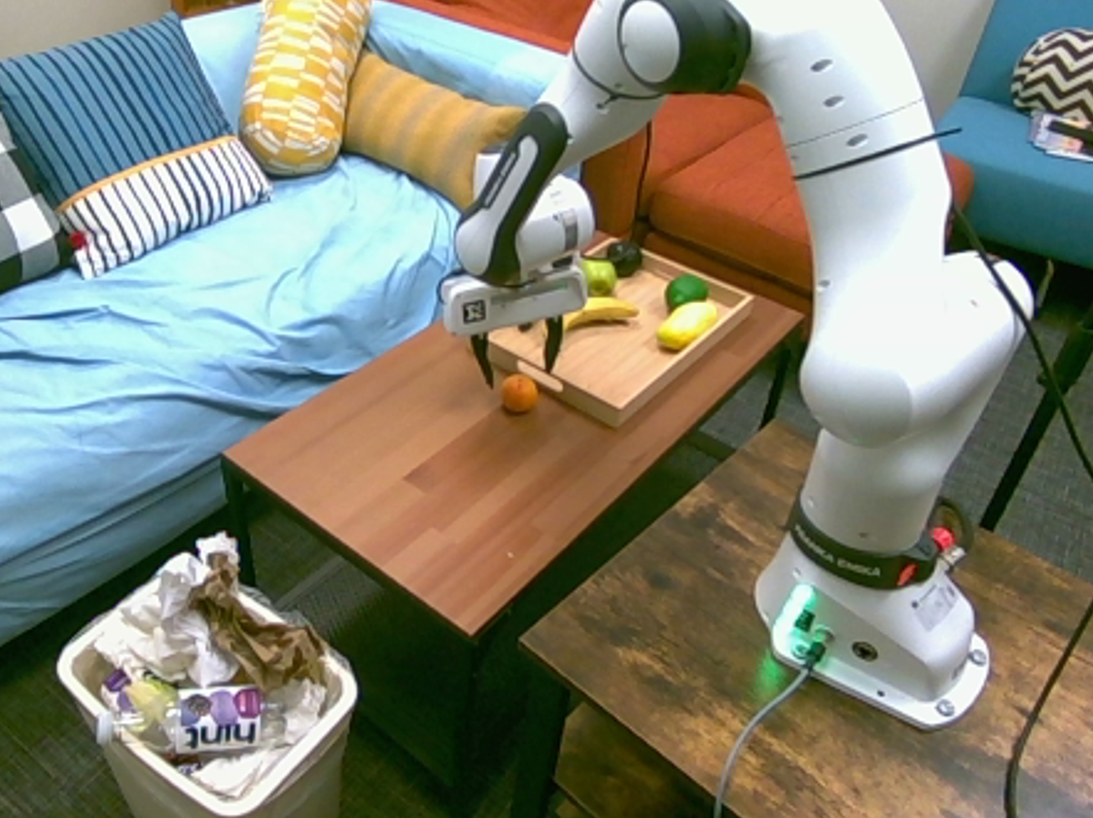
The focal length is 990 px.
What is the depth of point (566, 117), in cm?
100.4
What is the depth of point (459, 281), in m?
1.31
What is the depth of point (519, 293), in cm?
132.8
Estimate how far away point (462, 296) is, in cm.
130.6
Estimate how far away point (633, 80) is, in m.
0.95
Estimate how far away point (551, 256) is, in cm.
117.3
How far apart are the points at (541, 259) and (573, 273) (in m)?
0.17
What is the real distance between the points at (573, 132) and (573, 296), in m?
0.38
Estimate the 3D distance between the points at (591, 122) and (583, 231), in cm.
20.6
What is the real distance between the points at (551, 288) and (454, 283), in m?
0.14
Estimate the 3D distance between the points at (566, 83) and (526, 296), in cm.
38.6
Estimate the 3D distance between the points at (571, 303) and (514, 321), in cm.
8.3
